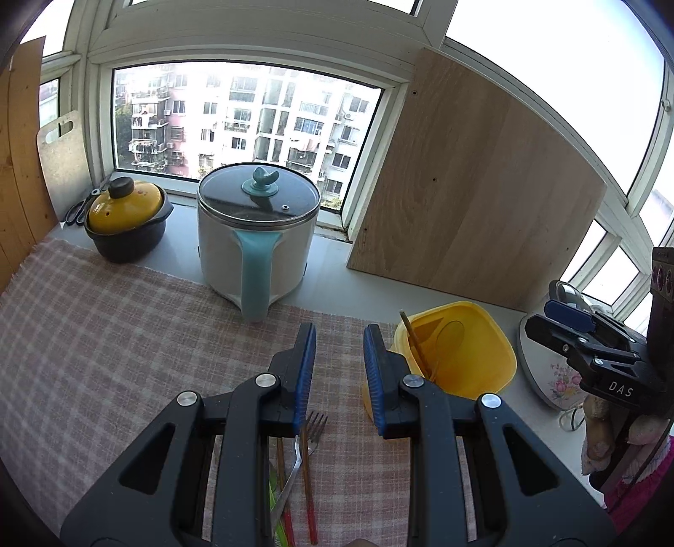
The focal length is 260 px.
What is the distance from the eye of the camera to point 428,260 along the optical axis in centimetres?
47.5

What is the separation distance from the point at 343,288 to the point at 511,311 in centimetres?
44.4

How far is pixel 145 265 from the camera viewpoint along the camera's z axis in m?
0.349

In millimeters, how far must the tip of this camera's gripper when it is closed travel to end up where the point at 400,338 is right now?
113

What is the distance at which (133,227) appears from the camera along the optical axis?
30.2 cm

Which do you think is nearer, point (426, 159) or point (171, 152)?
point (426, 159)

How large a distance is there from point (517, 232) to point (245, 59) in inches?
24.25

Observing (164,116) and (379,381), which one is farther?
(164,116)

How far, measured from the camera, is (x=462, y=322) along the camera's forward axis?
0.971 feet

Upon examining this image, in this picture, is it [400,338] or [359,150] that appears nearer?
[400,338]

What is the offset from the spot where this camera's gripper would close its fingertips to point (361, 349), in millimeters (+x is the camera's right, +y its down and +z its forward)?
(34, 87, 233)

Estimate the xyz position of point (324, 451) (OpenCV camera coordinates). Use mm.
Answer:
(-15, 213, 243)

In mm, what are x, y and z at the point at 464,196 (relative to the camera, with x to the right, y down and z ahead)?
(220, -121, 403)

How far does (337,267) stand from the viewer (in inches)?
19.04

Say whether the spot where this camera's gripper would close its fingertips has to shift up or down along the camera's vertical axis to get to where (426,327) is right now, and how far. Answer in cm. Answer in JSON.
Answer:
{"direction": "down", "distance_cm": 3.4}

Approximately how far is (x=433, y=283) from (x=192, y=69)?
671 millimetres

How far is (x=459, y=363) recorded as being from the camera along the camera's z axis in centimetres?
30.8

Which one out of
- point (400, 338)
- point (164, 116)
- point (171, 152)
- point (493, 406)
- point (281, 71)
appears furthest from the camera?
point (171, 152)

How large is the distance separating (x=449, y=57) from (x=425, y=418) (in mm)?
448

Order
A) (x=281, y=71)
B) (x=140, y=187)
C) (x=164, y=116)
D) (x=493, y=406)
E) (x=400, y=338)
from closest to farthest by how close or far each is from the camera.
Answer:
(x=493, y=406) < (x=400, y=338) < (x=140, y=187) < (x=281, y=71) < (x=164, y=116)

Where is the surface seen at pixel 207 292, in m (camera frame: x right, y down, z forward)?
(-0.195, 0.040, 0.355)

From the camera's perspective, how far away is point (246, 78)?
1.249 ft

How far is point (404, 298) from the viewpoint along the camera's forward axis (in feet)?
1.552

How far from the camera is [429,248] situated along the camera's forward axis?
1.513 feet

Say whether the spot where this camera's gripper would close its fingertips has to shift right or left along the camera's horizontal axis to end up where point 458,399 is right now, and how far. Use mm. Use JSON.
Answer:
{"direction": "right", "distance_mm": 40}

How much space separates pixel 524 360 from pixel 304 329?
497 millimetres

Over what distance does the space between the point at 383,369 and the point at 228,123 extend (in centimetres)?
54.2
